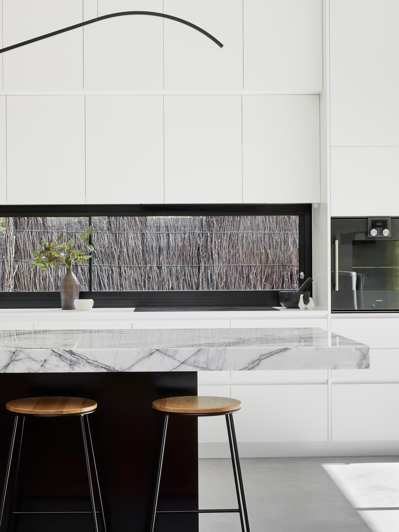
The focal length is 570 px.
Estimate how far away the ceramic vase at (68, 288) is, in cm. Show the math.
Edge pixels: (69, 267), (69, 310)
True size ≈ 32.5 cm
Apparent size = 310 - 267 = 43 px
Distance from the camera = focal length × true size / apparent size = 570 × 32.5 / 43 = 430.8 cm
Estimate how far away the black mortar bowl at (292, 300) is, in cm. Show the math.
Edge pixels: (279, 299), (309, 299)
True size ≈ 23.3 cm
Apparent size = 309 - 279 = 30 px
Distance from the camera = focal length × true size / apparent size = 570 × 23.3 / 30 = 442.7 cm
